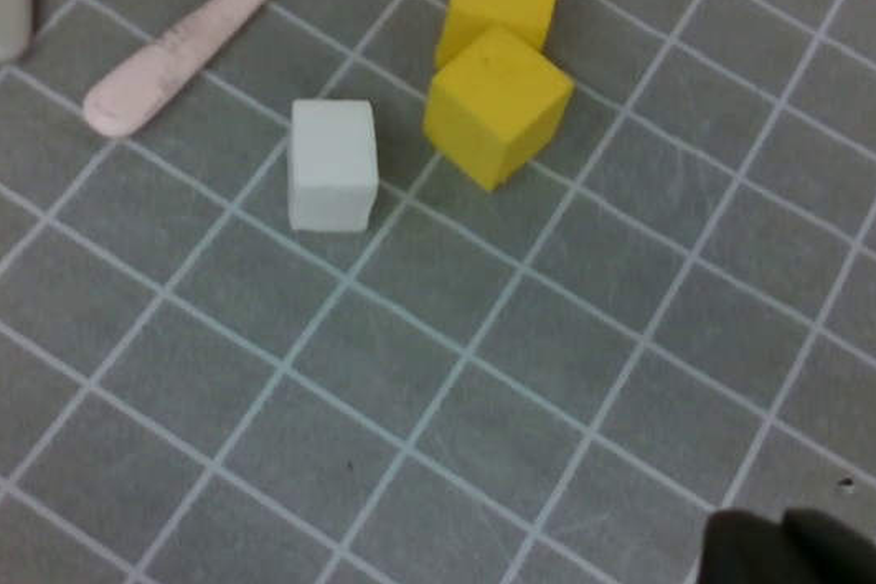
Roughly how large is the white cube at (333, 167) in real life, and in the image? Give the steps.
Real span ≈ 4.5 cm
Edge pixels: (333, 101), (333, 231)
Span in pixels = 231 - 101 = 130 px
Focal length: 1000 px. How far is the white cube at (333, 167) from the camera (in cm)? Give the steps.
Depth = focal length * real span / span in pixels = 1000 * 4.5 / 130 = 34.6 cm
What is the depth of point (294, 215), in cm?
34.5
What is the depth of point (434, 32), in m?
0.393
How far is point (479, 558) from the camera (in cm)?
32.0
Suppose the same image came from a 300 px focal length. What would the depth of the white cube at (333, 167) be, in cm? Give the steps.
Depth = focal length * real span / span in pixels = 300 * 4.5 / 130 = 10.4 cm
